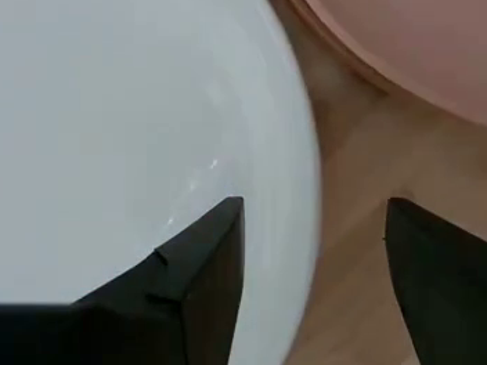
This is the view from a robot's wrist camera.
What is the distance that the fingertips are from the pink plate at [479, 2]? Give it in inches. 3.8
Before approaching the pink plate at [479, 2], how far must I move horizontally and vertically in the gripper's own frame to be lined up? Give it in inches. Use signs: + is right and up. [2.4, 1.9]
